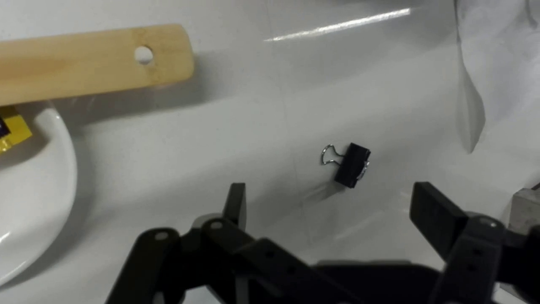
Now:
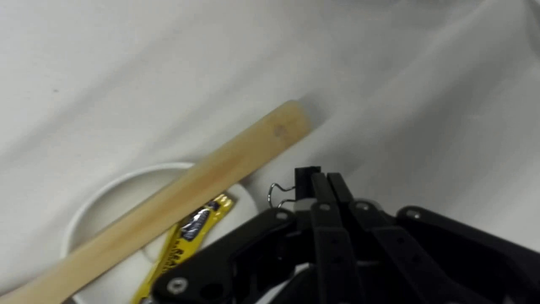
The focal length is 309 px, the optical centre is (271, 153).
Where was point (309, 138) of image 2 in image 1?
[197, 110]
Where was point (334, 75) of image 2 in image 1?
[253, 47]
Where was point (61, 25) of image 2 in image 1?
out of view
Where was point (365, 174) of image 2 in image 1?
[257, 190]
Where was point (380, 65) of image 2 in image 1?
[309, 65]
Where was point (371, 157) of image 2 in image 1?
[270, 171]
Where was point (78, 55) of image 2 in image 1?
out of view
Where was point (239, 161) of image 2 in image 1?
[63, 68]
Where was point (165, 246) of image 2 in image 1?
out of view
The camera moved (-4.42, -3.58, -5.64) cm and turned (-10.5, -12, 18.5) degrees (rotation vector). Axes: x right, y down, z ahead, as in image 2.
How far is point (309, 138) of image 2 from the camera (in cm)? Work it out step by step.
Match in image 1: (197, 110)
Lens distortion: small
Without the rotation = (197, 110) rotated by (10.5, 12, -18.5) degrees = (242, 69)
Parallax in y = 69 - 138 = -69 px
Pixels from centre = 69 - 153 = -84 px
Depth = (focal length · move down - pixels from centre · move ahead) / parallax = (309 · (-3.58) - (-84) · (-5.64)) / (-69) = (-1106.22 - 473.76) / (-69) = -1579.98 / (-69) = 22.9 cm
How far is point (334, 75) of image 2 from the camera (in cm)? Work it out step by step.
Match in image 1: (253, 47)
Lens distortion: small
Without the rotation = (253, 47) rotated by (10.5, 12, -18.5) degrees = (273, -18)
Parallax in y = -18 - 75 = -93 px
Pixels from centre = -18 - 153 = -171 px
Depth = (focal length · move down - pixels from centre · move ahead) / parallax = (309 · (-3.58) - (-171) · (-5.64)) / (-93) = (-1106.22 - 964.44) / (-93) = -2070.66 / (-93) = 22.3 cm
